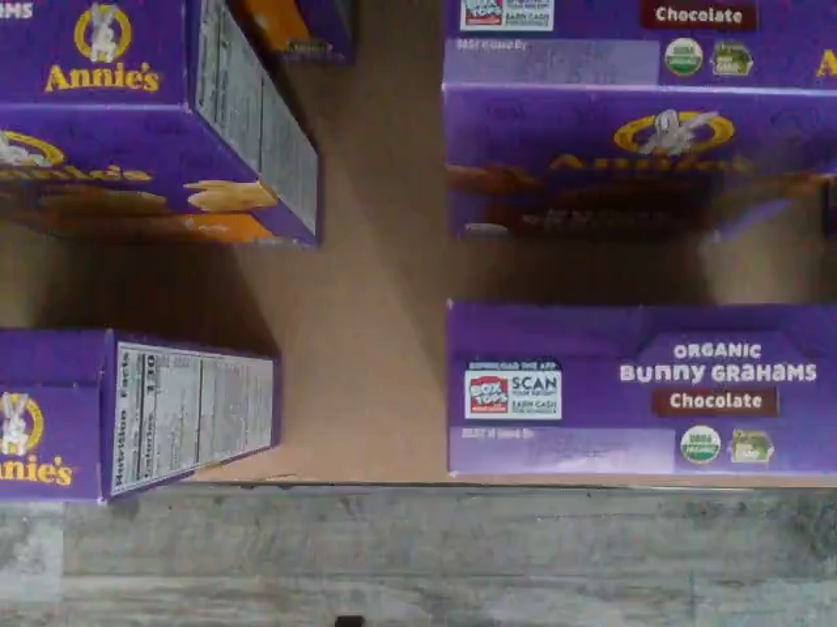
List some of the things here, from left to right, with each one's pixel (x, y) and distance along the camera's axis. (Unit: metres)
1. purple snack box: [92, 416]; 0.208 m
2. purple snack box: [124, 119]; 0.222 m
3. purple snack box: [589, 118]; 0.227 m
4. purple snack box: [629, 393]; 0.199 m

